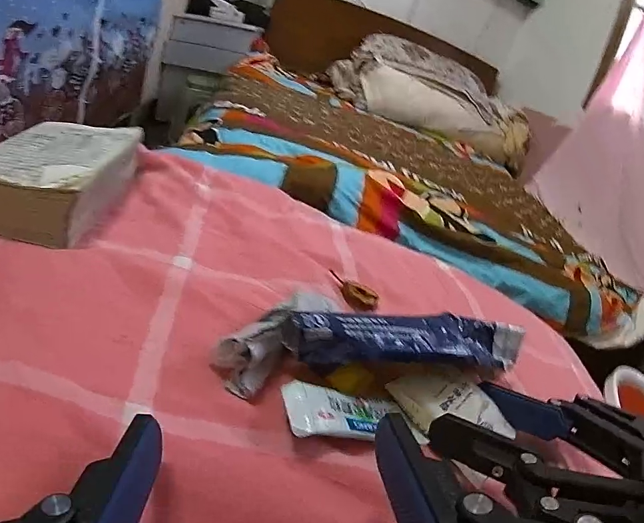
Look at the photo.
Input: Estimate, in the real 3D scene, the distance from the spot at pixel [385, 142] to the spot at pixel [420, 434]. In millimeters, please.
Output: About 1279 millimetres
Input: Find the difference in distance from the camera, the spot at pixel [561, 249] versus the spot at pixel [420, 434]. In millimeters, please.
Output: About 933 millimetres
Input: From this vantage point, how far off is the spot at pixel [609, 394] (millimeters)?
Output: About 354 millimetres
Input: Is the spot at pixel [385, 142] more than 3000 millimetres from where the picture was taken? (yes/no)
Output: No
Input: How far back from the lens is the spot at pixel [564, 136] (millimeters)?
Output: About 1722 millimetres
Input: Work out how far the spot at pixel [485, 496] is from the camera's viewpoint. In millimeters, please.
Output: About 72 millimetres
Input: How far is the spot at pixel [564, 136] to the spot at pixel [561, 249] (millimeters)?
Output: About 987 millimetres
Input: How much distance separates the camera from the spot at pixel [234, 144] (millimeters)?
Output: About 743 millimetres
